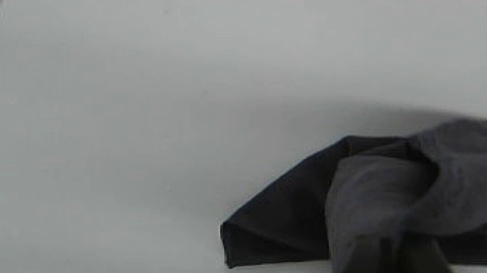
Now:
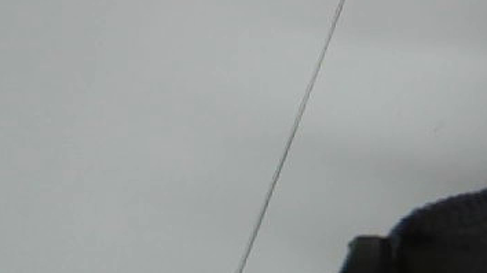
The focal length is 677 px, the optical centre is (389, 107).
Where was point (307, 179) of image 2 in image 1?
[20, 73]
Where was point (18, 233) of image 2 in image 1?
out of view
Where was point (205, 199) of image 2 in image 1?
out of view
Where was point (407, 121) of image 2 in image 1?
[141, 3]
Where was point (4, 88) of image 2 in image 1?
out of view
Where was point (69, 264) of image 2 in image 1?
out of view
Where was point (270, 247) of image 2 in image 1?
out of view
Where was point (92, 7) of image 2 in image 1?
out of view
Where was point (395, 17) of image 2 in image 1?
out of view
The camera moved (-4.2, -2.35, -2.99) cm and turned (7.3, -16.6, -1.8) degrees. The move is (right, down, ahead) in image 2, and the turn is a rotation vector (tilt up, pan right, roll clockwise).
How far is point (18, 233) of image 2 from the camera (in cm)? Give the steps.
Same point in image 1: out of view, so can't triangulate
Depth ≈ 66.2 cm
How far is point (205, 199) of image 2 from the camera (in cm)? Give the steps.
Same point in image 1: out of view, so can't triangulate
Depth ≈ 58.9 cm
